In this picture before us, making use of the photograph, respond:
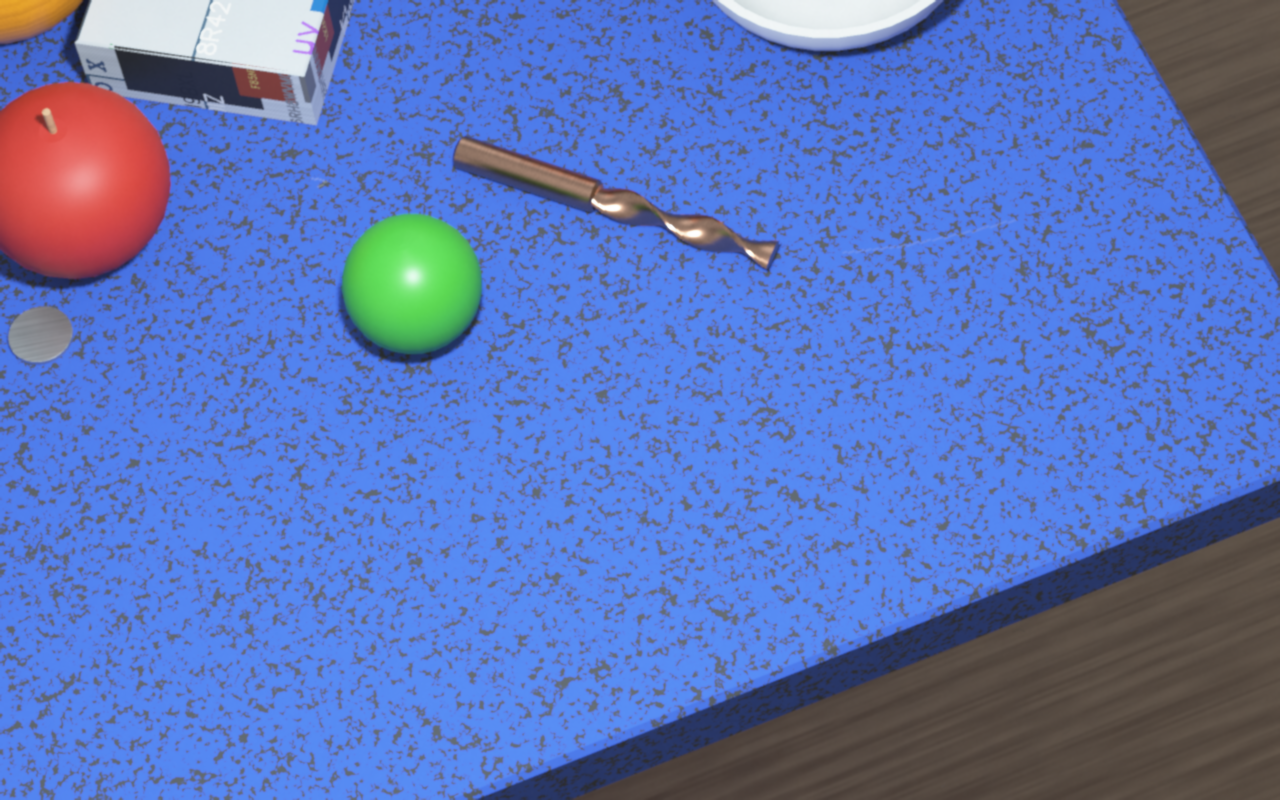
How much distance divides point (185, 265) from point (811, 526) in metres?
0.218

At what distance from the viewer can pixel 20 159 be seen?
1.114 m

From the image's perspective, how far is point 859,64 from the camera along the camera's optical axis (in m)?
1.177

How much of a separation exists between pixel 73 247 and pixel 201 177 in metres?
0.066

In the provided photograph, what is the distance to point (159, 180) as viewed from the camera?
1131mm

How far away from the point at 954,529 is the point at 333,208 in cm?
22.5

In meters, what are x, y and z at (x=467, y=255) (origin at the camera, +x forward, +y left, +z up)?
(1.113, 0.052, 0.044)

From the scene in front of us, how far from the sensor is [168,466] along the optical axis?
1121mm

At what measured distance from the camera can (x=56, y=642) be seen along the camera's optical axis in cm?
109.4

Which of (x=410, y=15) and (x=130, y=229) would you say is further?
(x=410, y=15)

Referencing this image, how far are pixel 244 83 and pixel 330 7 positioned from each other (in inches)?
1.46

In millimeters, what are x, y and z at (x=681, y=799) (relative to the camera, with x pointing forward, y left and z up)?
(1751, -20, -190)

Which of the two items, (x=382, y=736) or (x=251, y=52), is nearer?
(x=382, y=736)

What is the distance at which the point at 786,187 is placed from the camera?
115.6 cm

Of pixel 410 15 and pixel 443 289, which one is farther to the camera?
pixel 410 15

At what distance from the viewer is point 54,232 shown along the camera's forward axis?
111.6 cm

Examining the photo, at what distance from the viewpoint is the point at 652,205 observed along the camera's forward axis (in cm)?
114.4

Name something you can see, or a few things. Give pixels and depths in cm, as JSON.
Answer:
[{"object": "ball", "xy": [412, 283], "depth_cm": 110.1}]
